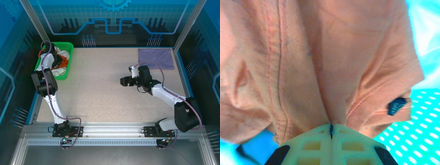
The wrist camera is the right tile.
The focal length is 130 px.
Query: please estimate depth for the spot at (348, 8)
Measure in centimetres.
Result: 9.2 centimetres.
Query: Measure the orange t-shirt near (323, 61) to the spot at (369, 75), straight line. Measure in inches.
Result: 1.6 inches.
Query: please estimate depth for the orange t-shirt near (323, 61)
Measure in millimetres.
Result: 95 millimetres.
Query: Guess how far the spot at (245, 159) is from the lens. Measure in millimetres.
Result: 89 millimetres.
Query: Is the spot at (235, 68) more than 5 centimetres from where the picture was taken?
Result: Yes.
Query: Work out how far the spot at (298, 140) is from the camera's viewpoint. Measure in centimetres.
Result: 6.8 centimetres.
